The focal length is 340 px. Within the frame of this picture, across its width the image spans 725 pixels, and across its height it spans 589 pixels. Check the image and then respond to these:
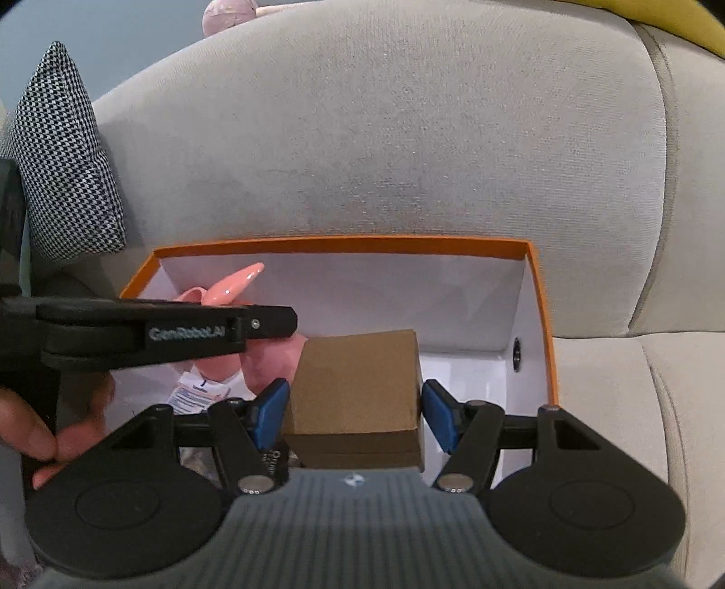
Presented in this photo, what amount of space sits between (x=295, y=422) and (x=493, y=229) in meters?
0.195

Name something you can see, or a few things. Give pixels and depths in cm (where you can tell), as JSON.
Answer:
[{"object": "brown cardboard box", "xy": [358, 385], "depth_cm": 12.4}, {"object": "houndstooth cushion", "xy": [64, 159]}, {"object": "labelled packet", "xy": [195, 390], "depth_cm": 26.3}]

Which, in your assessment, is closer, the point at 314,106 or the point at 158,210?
the point at 314,106

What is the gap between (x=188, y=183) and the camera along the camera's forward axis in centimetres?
25.5

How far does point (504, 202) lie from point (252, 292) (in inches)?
7.71

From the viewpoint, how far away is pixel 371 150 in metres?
0.221

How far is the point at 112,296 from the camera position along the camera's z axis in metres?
0.351

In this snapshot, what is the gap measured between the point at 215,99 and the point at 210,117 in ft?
0.053

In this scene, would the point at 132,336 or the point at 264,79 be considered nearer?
the point at 132,336

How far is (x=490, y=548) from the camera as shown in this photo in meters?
0.039

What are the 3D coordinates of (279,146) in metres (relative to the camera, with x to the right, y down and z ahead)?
(-0.065, -0.124, 0.229)

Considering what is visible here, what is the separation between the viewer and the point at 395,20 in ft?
0.572

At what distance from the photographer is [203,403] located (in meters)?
0.253

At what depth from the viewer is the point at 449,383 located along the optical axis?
24.0 centimetres

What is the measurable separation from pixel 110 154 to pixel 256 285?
0.796ft

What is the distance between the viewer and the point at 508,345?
23.0 cm

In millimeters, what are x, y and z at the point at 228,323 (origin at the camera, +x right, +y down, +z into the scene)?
(-57, 6, 131)

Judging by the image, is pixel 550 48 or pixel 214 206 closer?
pixel 550 48
